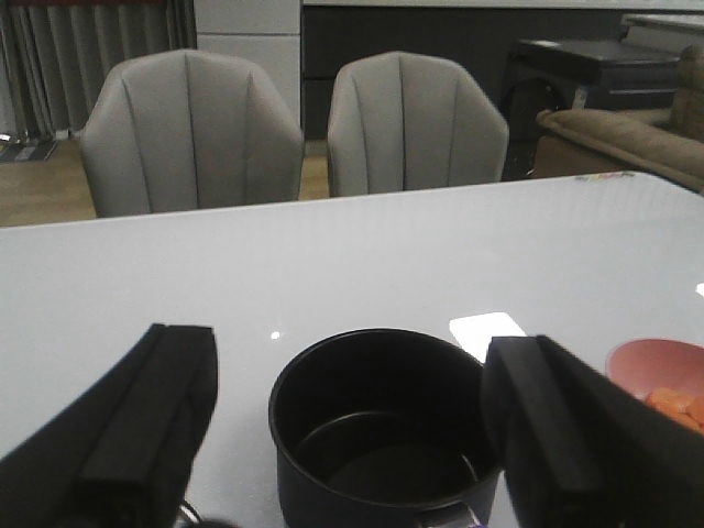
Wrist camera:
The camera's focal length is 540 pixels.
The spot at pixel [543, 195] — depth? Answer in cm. Approx. 96 cm
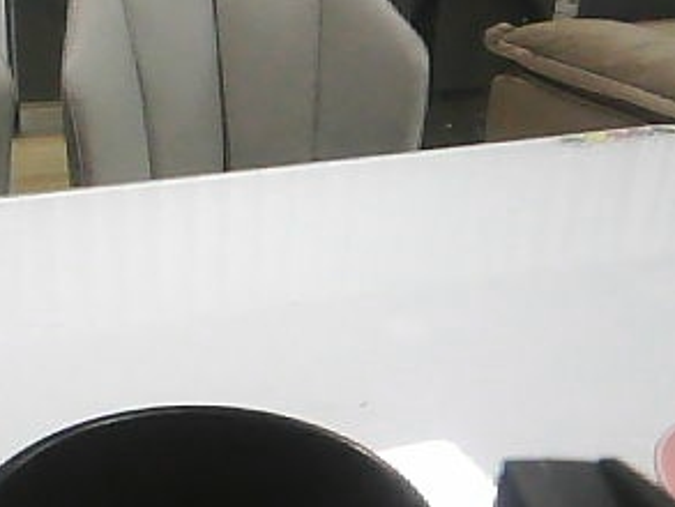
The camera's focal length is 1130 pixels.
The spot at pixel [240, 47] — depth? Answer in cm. Approx. 137 cm
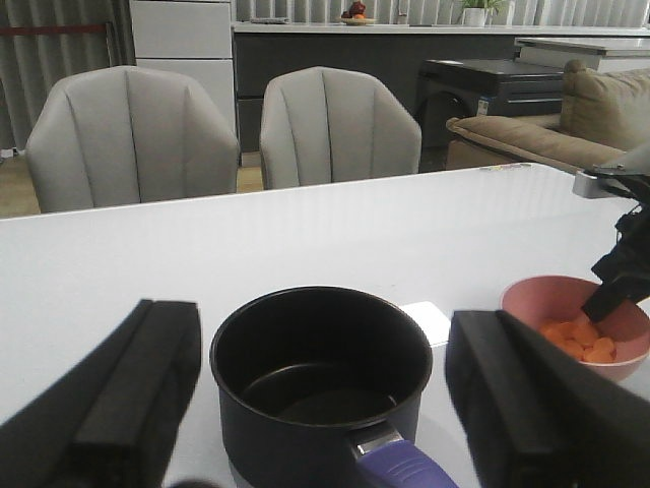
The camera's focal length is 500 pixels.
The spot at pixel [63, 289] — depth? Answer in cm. Approx. 60 cm
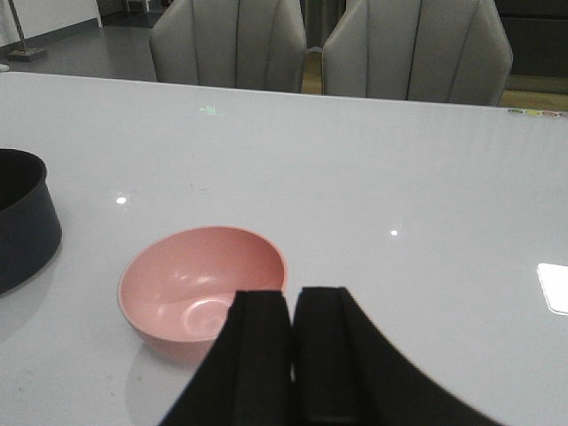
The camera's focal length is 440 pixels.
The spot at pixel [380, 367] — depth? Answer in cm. Approx. 8 cm
